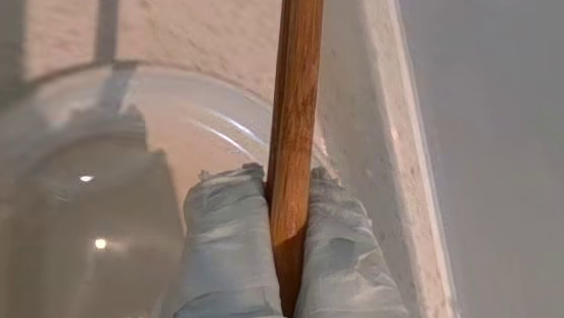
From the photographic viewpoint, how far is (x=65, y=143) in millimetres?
228

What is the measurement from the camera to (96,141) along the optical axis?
0.234 m

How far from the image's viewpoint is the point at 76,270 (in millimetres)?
230

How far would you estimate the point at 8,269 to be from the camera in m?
0.215

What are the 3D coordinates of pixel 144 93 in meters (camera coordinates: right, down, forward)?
(-0.051, -0.024, 0.243)

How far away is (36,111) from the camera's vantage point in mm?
219

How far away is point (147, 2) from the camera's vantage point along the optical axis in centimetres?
26.2

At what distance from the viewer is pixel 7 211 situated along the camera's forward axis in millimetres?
215

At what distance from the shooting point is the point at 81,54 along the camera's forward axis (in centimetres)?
24.3

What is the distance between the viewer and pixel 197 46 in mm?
271

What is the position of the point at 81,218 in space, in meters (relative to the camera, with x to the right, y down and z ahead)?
(-0.074, 0.022, 0.233)
